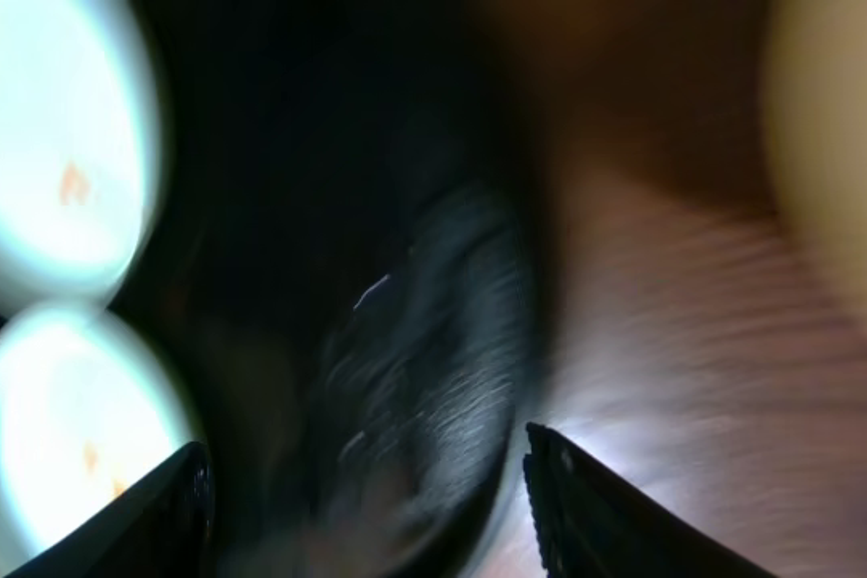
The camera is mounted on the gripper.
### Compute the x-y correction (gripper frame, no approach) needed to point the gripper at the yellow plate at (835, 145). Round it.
12 cm right, 5 cm up

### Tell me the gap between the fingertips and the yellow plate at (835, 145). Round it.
Approximately 14 cm

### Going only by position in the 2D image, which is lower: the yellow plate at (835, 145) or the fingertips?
The fingertips

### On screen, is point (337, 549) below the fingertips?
Yes

